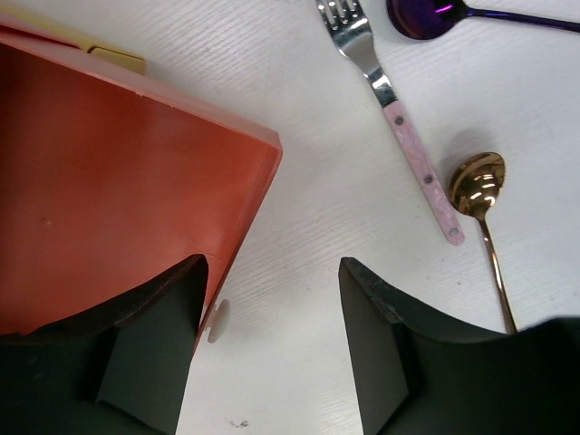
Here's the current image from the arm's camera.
Is it true that the white knob is closer to the camera than the purple spoon located at column 418, row 18? no
If the arm must grab whichever item is horizontally nearer the left edge of the image, which does it take, the white knob or the purple spoon located at column 418, row 18? the white knob
Would a left-to-right scan of this photo reach the purple spoon located at column 418, row 18 before the white knob? no
Does the purple spoon located at column 418, row 18 miss out on being the less distant of it and the white knob from the lens? no
Which vertical edge of the picture, right or left, is furthest from the copper spoon located at column 476, row 183? left
If this photo were mirrored left to right, would the copper spoon located at column 476, row 183 end up on the left half? yes
